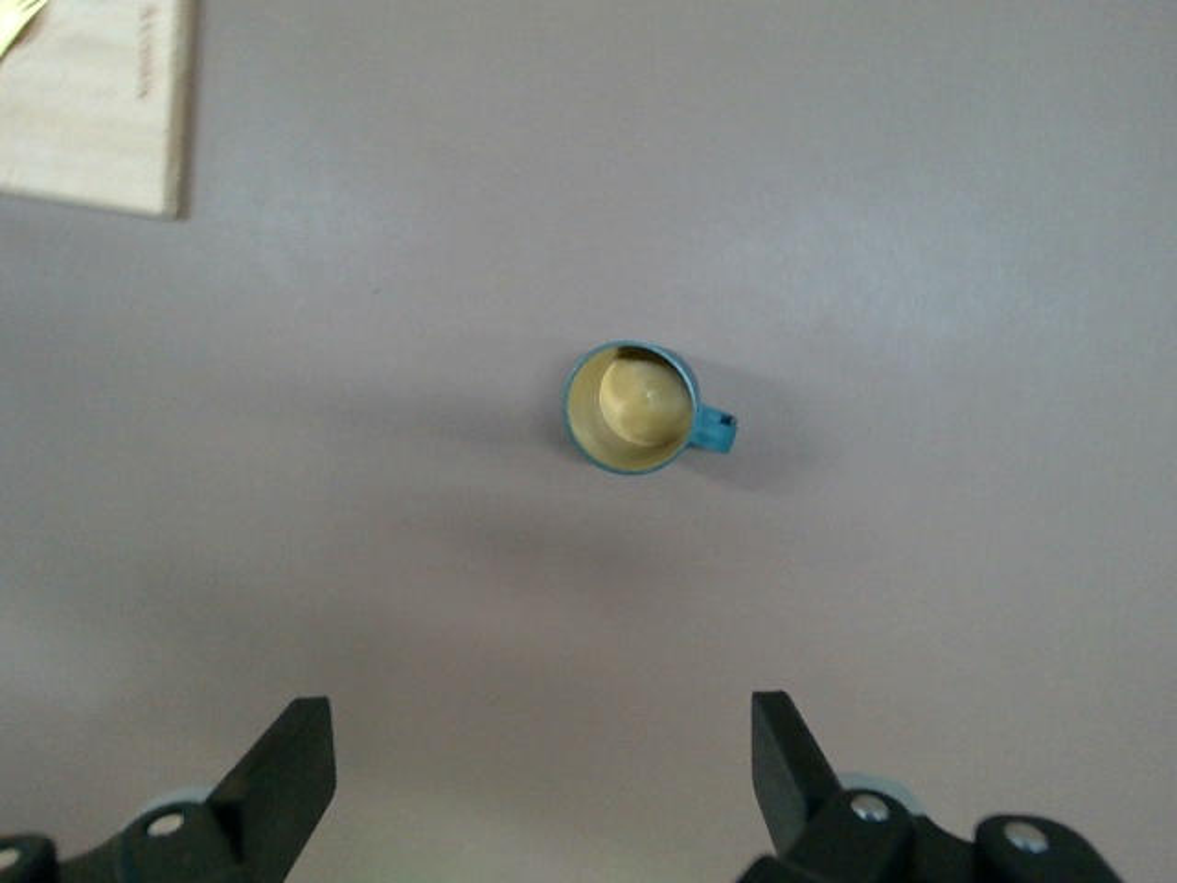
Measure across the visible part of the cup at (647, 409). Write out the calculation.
Physical size: about 9.0 cm
Opposite edges: (629, 341), (662, 466)
Size in the image = sqrt((662 - 629)^2 + (466 - 341)^2) = 129 px
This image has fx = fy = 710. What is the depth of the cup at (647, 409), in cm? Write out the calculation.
Depth = focal length * physical size / size in the image = 710 * 9.0 / 129 = 49.5 cm
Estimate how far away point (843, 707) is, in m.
0.524
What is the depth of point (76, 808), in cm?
69.9
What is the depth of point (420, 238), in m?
0.542
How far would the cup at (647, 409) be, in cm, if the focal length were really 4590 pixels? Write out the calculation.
Depth = focal length * physical size / size in the image = 4590 * 9.0 / 129 = 320.2 cm
